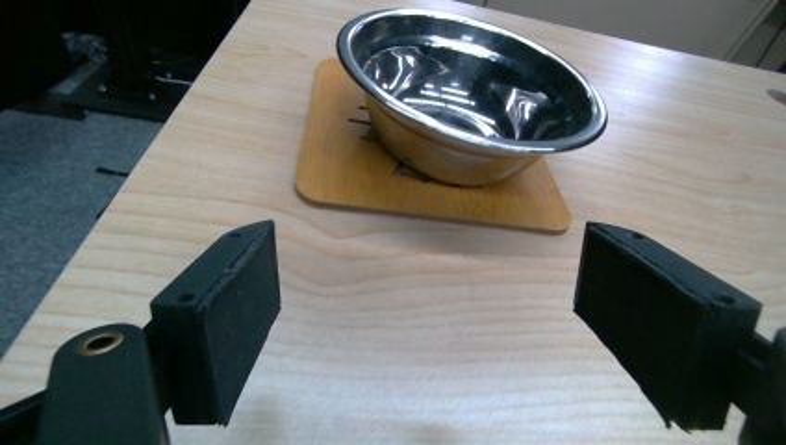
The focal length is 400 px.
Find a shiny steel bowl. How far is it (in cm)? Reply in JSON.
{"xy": [481, 104], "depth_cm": 25.1}
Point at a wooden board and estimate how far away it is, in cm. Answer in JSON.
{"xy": [353, 177], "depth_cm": 19.6}
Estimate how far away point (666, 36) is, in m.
1.553
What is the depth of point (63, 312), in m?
0.129
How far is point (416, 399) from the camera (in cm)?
13.3
